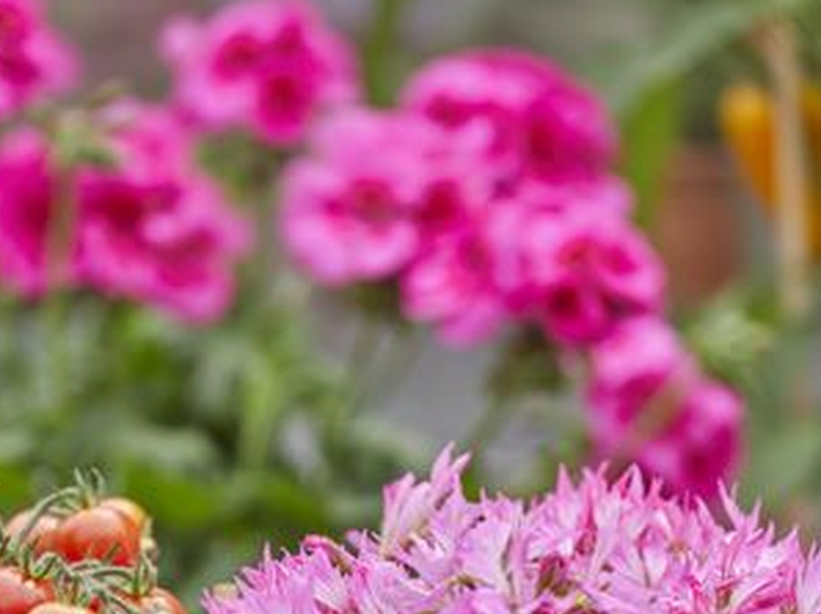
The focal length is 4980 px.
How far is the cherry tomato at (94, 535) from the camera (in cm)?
153.5
